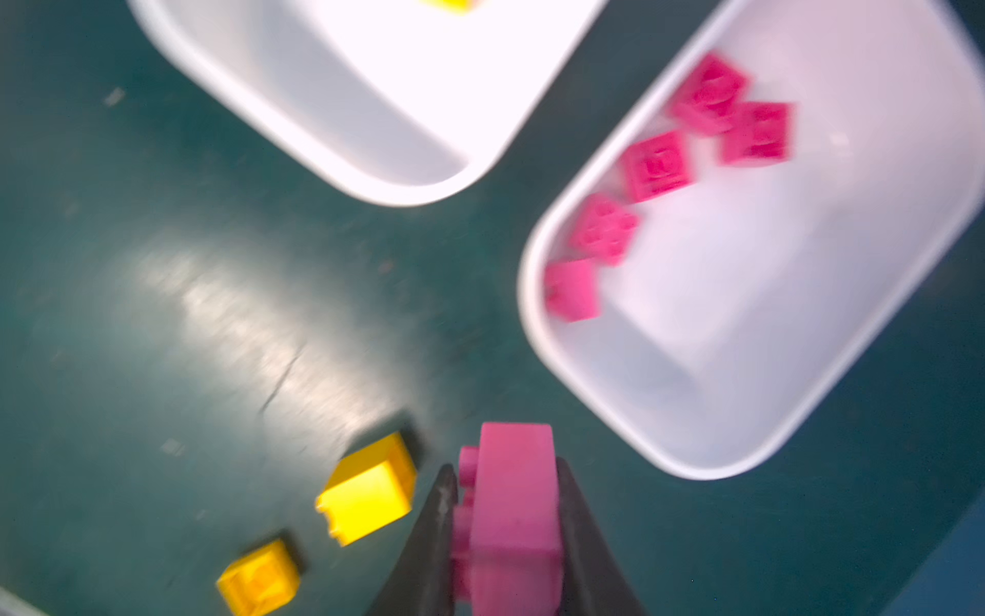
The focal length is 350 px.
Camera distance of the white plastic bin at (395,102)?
201 millimeters
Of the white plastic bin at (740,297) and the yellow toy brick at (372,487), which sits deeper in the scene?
the white plastic bin
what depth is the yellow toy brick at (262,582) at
210 millimeters
